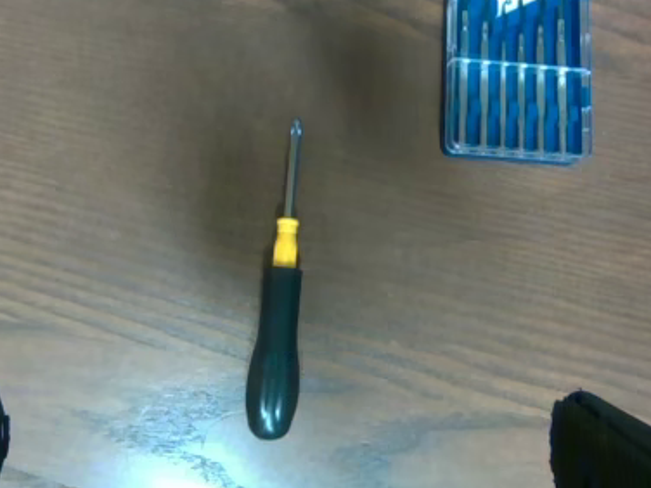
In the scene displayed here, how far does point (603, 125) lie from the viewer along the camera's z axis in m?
0.299

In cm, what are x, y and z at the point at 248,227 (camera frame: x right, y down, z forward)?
(-3.8, -0.8, 27.5)

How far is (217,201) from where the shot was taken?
0.275 metres

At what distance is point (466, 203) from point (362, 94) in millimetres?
76

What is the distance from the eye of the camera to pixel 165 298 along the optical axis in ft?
0.875

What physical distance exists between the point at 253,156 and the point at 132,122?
0.064 m

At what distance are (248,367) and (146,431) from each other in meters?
0.056

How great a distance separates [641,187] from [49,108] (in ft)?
0.996

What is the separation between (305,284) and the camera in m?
0.274

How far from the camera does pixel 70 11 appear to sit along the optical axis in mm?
279

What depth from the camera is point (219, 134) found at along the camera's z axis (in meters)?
0.279

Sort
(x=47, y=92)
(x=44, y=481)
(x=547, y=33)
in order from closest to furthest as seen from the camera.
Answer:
(x=44, y=481)
(x=47, y=92)
(x=547, y=33)

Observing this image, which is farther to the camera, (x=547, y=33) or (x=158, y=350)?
(x=547, y=33)

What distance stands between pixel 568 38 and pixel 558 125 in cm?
4.8

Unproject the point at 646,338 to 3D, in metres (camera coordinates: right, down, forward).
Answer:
(0.156, 0.046, 0.287)

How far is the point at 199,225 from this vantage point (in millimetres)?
272

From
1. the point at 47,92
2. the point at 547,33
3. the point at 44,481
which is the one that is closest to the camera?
the point at 44,481

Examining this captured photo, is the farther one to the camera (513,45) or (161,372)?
(513,45)

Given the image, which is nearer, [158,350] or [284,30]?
[158,350]

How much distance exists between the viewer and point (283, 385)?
9.82 inches

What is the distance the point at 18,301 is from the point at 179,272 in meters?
0.078

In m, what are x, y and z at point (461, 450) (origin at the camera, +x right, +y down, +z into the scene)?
(0.063, 0.097, 0.272)

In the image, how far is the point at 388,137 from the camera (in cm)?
28.7
